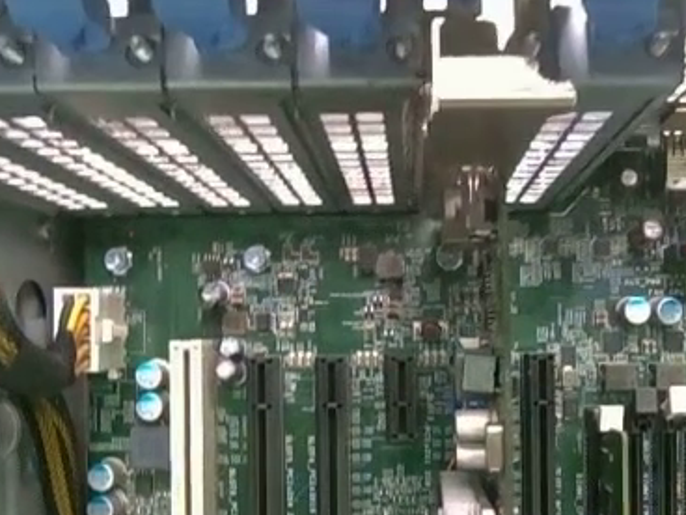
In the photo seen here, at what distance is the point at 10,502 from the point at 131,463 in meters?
0.033

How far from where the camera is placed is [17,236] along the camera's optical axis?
8.16 inches

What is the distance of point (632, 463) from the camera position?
7.97 inches

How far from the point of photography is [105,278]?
0.750 feet

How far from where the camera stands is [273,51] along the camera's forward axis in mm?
119

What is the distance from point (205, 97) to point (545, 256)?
0.126 m

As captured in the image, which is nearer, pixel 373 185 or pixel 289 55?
pixel 289 55

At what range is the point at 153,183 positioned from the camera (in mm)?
187

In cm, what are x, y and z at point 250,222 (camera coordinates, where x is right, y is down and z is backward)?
(-2.7, -1.0, -22.7)

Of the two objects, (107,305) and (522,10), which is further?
(107,305)

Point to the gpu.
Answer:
(468,437)

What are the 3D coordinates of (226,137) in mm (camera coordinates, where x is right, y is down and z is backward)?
(-22, -23, -147)

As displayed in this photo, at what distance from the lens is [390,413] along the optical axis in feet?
0.676

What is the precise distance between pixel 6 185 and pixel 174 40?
0.273ft

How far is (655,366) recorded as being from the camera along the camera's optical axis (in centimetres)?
20.7

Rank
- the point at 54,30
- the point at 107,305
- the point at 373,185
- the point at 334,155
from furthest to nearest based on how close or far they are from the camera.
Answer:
the point at 107,305 → the point at 373,185 → the point at 334,155 → the point at 54,30

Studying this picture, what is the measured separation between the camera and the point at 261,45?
11.9 cm
